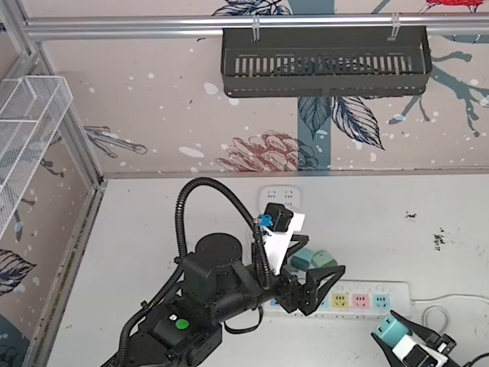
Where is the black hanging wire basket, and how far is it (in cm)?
(258, 62), 95.8 cm
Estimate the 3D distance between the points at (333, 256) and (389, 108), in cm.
39.2
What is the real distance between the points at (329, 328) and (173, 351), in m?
0.489
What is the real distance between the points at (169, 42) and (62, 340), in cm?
65.8
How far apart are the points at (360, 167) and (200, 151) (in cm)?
42.4
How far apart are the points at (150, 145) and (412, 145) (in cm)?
68.0
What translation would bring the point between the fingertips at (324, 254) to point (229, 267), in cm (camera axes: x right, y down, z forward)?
-12.2, 0.1, -16.4
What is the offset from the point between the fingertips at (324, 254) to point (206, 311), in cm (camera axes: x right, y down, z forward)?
-15.4, 5.8, -14.3
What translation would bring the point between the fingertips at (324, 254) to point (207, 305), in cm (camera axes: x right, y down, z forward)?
-15.1, 4.8, -15.4
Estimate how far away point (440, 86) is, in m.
1.083
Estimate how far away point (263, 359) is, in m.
0.915
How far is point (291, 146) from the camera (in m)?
1.219
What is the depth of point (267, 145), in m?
1.218
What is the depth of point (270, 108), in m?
1.132
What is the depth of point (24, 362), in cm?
97.0
